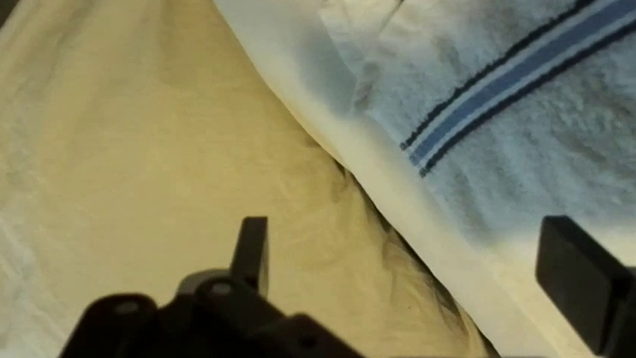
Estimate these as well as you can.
How far does pixel [449, 118] lie from the point of view of this shot?
Answer:
8.5 inches
Quick sanity check: the towel at [615, 120] more than 4 inches out from the camera? (yes/no)
Answer:
Yes
distance from camera to pixel [223, 249]?
Answer:
13.4 inches
Using depth, how far is the towel at [615, 120] from pixel [635, 199]?
Answer:
1.3 inches
Which is the more faraway one, pixel [428, 48] or pixel [75, 196]?
Answer:
Pixel [75, 196]
